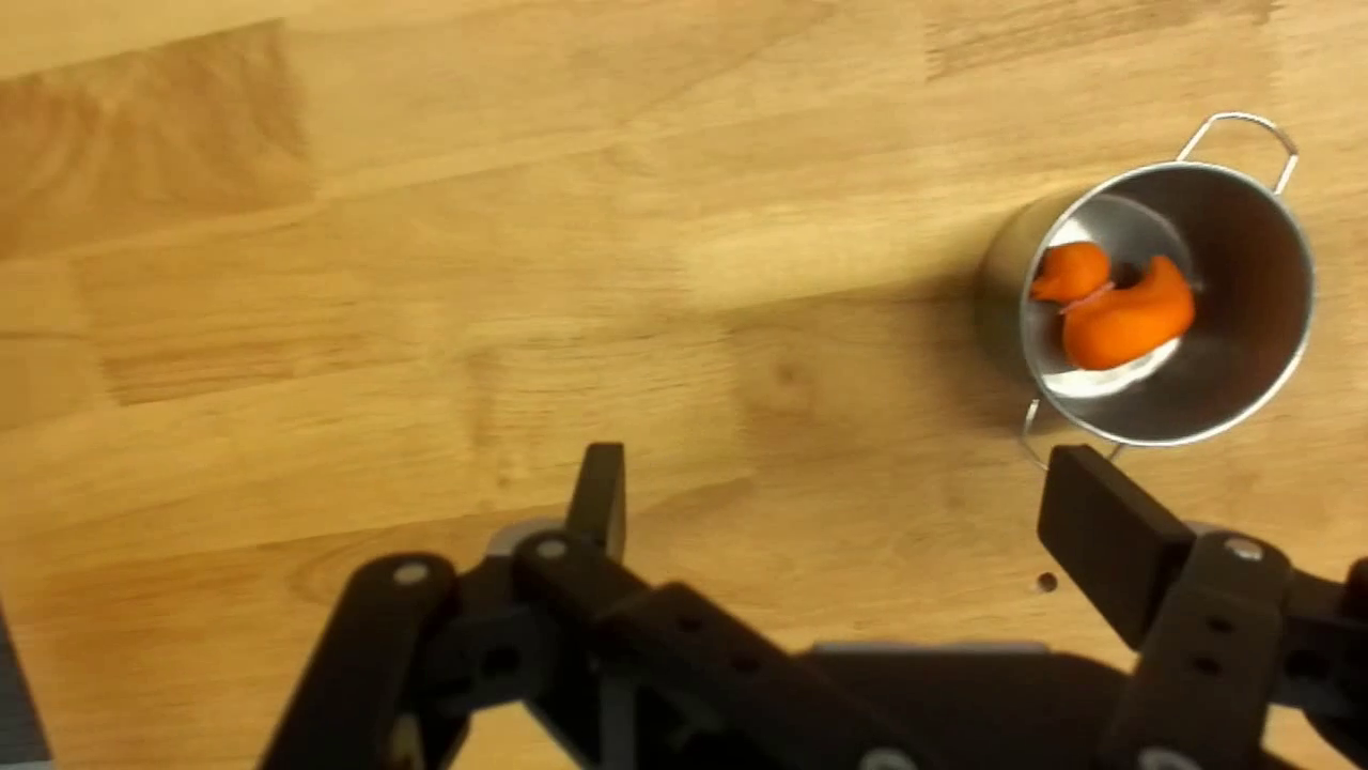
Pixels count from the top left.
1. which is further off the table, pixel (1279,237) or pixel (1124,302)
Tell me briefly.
Of pixel (1279,237) and pixel (1124,302), pixel (1279,237) is higher.
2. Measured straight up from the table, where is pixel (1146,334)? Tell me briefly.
Relative to the table, the height of pixel (1146,334) is 2.3 centimeters.
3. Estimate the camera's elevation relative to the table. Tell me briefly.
The camera is 34.7 centimeters above the table.
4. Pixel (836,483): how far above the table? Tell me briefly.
Relative to the table, the height of pixel (836,483) is 0.0 centimeters.
